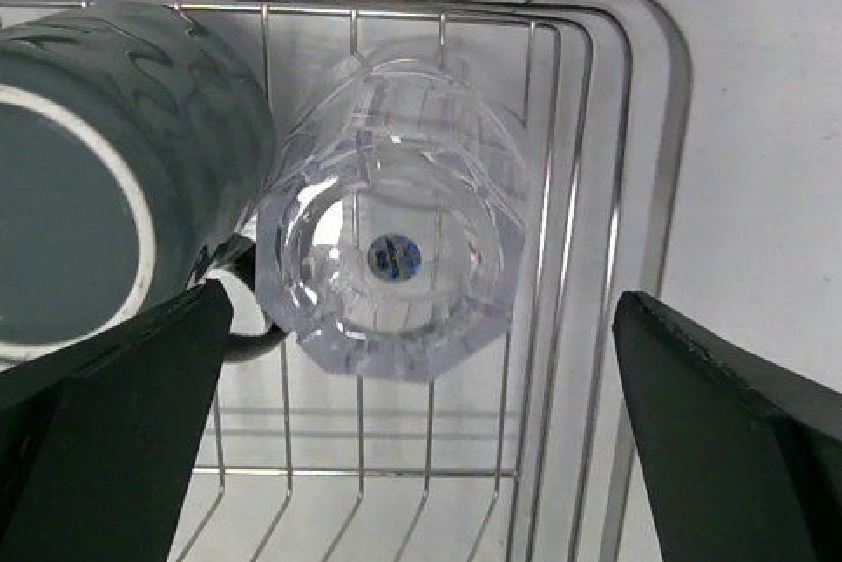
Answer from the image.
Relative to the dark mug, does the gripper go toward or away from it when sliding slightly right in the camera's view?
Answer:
Away from
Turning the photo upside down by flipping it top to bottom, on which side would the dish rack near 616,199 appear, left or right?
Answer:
Right
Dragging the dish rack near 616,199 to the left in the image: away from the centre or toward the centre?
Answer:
Toward the centre
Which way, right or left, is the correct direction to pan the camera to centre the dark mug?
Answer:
Left
